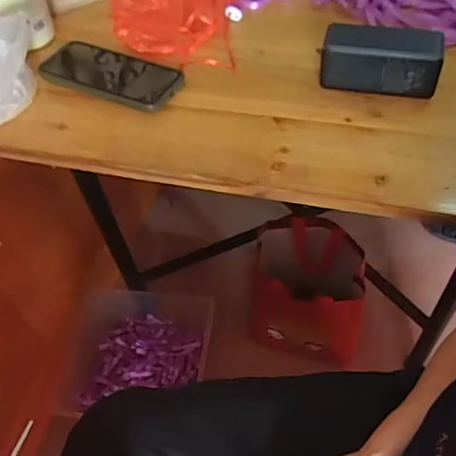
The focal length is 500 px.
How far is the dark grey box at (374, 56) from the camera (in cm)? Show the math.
Opposite edges: (320, 54), (442, 66)
Real span ≈ 13.9 cm
Apparent span = √((442 − 320)² + (66 − 54)²) = 123 px
Depth = focal length × real span / apparent span = 500 × 13.9 / 123 = 56.5 cm
